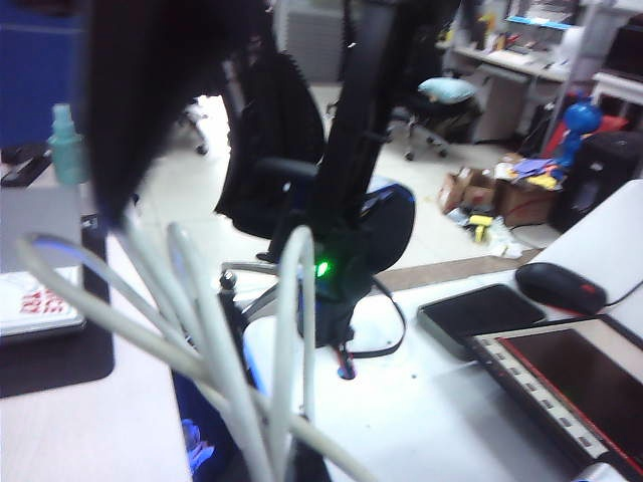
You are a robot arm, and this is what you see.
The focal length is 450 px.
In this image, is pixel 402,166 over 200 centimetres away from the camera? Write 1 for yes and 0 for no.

1

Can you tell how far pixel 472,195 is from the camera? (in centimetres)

256.3 centimetres

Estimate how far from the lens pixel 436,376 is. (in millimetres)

464 millimetres

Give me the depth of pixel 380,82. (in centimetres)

37.7 centimetres

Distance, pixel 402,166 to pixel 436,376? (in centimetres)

284.1 centimetres

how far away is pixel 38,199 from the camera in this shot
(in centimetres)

62.8 centimetres

